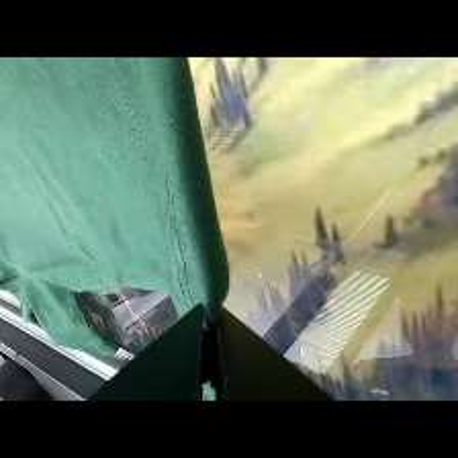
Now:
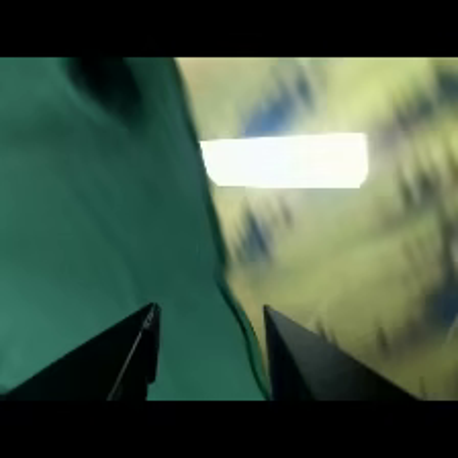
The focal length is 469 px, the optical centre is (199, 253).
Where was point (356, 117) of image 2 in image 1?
out of view
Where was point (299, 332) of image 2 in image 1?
on the gripper
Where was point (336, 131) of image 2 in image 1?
out of view
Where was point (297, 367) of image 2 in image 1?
on the gripper
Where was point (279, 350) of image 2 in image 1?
on the gripper
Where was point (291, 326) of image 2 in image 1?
on the gripper
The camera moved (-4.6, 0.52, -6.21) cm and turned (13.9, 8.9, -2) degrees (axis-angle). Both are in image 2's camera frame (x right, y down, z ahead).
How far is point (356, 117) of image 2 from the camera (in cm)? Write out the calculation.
Match in image 1: out of view, so can't triangulate
Estimated depth ≈ 25.2 cm
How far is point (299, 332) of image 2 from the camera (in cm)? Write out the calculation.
Match in image 1: it moves with the camera, so can't triangulate
Estimated depth ≈ 14.0 cm
